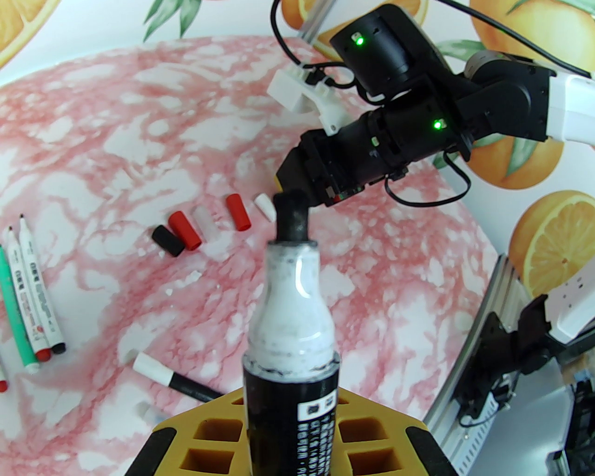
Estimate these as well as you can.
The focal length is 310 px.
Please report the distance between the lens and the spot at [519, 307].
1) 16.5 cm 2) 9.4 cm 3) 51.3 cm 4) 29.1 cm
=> 3
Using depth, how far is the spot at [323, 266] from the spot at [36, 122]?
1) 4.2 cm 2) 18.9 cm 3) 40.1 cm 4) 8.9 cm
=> 3
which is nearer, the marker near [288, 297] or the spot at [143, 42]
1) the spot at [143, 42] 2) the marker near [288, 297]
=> 2
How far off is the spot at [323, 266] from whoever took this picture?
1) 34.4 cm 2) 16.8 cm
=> 1
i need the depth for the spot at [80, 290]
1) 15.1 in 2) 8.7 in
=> 2
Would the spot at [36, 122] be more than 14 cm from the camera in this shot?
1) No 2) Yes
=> 2
